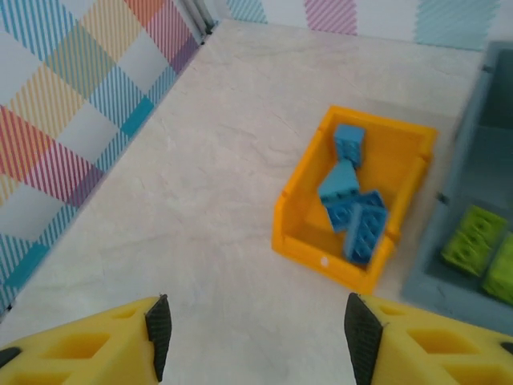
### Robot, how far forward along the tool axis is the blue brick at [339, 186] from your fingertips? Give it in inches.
About 10.6 inches

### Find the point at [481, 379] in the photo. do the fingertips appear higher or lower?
Higher

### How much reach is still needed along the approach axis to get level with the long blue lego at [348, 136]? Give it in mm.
About 283 millimeters

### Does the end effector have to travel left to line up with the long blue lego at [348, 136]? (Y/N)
N

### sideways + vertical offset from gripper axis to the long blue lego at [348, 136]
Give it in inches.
Right by 4.2 inches and down by 1.1 inches

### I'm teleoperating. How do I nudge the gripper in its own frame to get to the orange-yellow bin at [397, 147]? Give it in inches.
Right by 6.4 inches, down by 1.5 inches and forward by 10.8 inches

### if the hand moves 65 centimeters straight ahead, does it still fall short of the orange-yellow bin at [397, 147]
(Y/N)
N

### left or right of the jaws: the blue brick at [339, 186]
Right

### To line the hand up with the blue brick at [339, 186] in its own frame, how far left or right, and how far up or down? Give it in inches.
Right by 3.9 inches and down by 3.3 inches

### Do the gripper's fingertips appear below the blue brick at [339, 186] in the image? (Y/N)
Y

